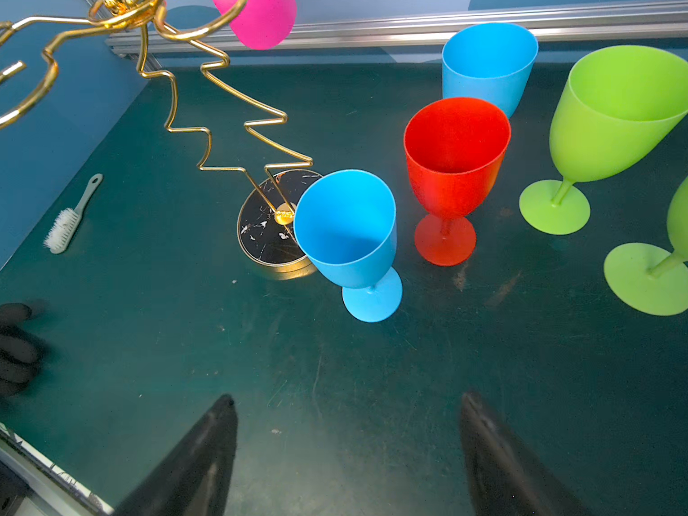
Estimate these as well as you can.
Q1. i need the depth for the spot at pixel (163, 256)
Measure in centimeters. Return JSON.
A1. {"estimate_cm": 48.9}

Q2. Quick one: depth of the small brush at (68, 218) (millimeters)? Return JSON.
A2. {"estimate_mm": 561}

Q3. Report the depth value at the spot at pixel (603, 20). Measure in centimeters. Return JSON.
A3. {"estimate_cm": 38.1}

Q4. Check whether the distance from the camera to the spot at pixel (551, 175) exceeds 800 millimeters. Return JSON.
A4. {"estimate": false}

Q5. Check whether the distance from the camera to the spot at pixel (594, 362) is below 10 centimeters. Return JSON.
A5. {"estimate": false}

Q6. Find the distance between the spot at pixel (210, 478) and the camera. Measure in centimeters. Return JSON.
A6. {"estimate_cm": 7.8}

